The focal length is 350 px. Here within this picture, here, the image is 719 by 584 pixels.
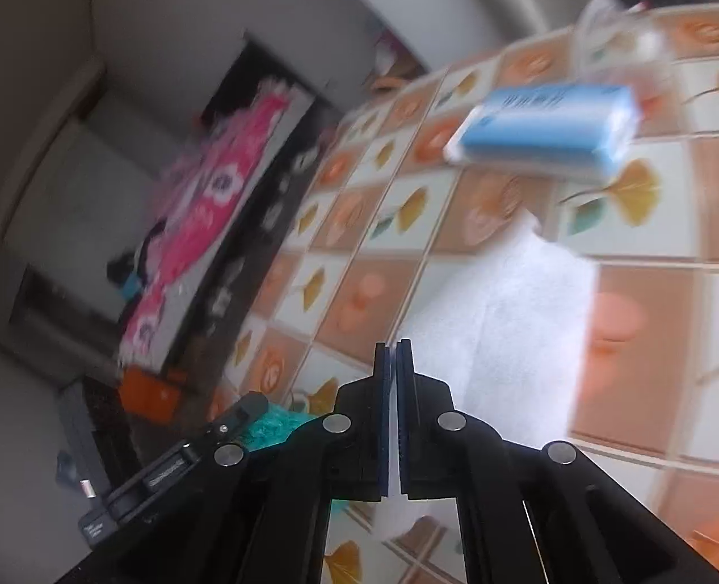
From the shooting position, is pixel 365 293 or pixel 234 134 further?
pixel 234 134

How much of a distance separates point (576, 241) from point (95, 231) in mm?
4026

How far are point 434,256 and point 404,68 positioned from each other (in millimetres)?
973

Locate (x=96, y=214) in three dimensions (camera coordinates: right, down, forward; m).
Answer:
(-2.811, -0.738, 2.848)

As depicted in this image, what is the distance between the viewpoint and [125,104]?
2.800 m

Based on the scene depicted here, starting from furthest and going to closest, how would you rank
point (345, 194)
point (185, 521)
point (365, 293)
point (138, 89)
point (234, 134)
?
point (138, 89), point (234, 134), point (345, 194), point (365, 293), point (185, 521)

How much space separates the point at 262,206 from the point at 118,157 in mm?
2309

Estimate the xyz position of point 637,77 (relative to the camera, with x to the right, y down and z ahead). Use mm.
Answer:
(230, -178, 179)

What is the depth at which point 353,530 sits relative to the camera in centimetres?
20.0

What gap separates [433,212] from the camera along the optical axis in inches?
11.83

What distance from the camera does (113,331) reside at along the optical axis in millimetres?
3240

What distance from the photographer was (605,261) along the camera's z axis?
16.3 centimetres

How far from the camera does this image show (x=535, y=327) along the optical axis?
0.594 feet

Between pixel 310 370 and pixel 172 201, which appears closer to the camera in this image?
pixel 310 370

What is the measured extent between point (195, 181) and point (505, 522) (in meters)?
2.516

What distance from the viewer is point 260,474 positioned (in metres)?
0.071

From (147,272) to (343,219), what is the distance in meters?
1.988

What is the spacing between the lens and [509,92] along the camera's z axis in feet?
0.806

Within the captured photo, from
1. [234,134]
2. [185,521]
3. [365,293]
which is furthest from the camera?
[234,134]

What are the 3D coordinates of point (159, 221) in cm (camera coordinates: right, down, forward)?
(-150.8, -49.1, 225.8)

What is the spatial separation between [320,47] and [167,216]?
1529mm

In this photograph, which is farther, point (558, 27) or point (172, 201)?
point (172, 201)

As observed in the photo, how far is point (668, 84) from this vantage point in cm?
15.3
